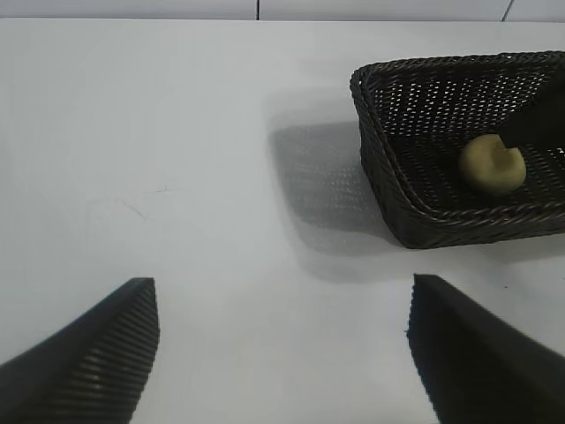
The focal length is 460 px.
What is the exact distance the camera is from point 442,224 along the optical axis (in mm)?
343

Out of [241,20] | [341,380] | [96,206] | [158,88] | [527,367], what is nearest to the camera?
[527,367]

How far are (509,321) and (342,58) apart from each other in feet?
1.30

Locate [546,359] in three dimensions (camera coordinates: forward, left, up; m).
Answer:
(0.082, -0.046, -0.028)

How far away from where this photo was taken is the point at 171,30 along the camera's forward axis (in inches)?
25.17

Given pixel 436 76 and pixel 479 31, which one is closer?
pixel 436 76

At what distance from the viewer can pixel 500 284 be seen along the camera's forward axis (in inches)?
16.33

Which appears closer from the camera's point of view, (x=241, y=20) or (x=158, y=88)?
(x=158, y=88)

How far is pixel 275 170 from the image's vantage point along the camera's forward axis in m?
0.49

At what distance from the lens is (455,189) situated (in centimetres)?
46.6

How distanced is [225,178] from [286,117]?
0.399ft

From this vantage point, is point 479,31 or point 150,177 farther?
point 479,31

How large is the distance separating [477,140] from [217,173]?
270mm

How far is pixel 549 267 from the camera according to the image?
1.416 feet

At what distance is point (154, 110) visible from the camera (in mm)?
532

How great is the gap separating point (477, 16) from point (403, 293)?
0.54m

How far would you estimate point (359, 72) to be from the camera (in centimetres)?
43.7

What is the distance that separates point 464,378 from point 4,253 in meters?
0.41

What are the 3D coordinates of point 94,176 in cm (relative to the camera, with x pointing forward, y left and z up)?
(46.2, 19.5, 2.5)

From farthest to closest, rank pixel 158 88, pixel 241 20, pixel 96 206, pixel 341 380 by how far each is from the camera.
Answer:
1. pixel 241 20
2. pixel 158 88
3. pixel 96 206
4. pixel 341 380

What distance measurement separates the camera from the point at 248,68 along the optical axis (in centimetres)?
59.7

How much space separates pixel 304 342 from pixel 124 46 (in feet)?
1.51

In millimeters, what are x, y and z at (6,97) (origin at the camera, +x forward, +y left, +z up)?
(528, 323, 118)
